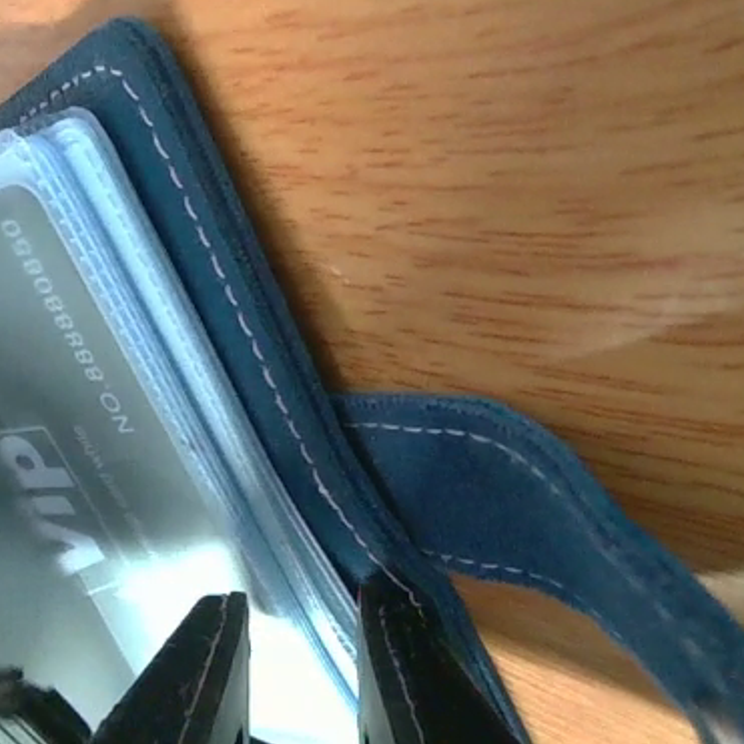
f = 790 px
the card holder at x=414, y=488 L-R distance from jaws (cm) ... 1.1 to the right
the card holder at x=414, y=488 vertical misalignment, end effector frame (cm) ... 2.6 up
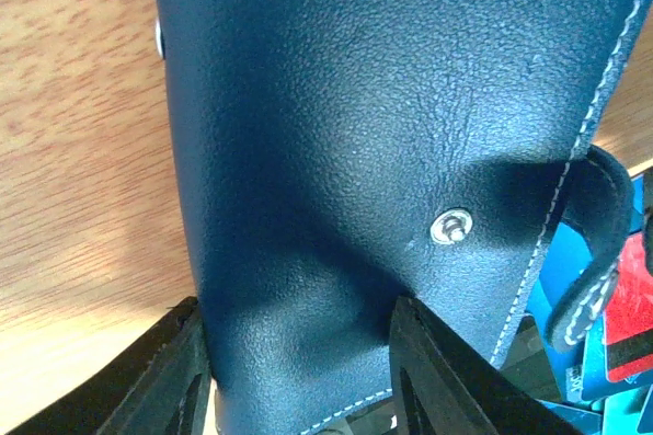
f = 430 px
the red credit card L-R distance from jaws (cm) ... 9.8 to the right
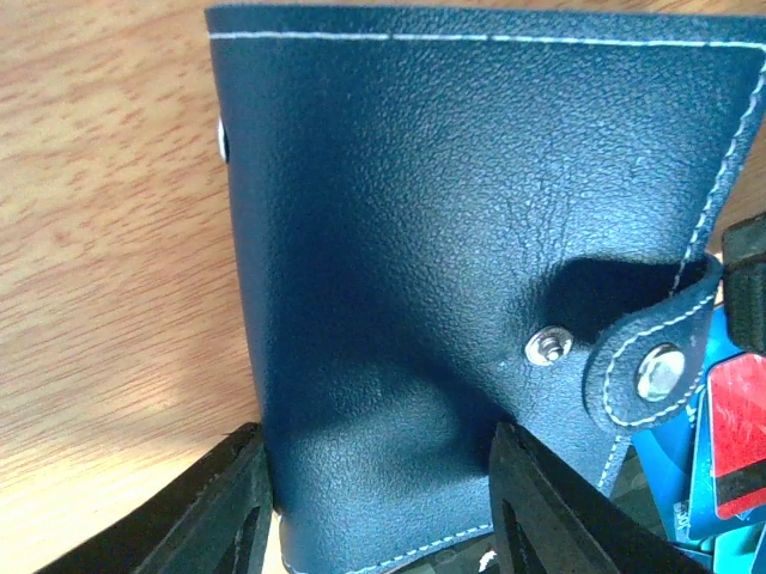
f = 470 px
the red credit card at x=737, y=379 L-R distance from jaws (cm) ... 9.1 to the right
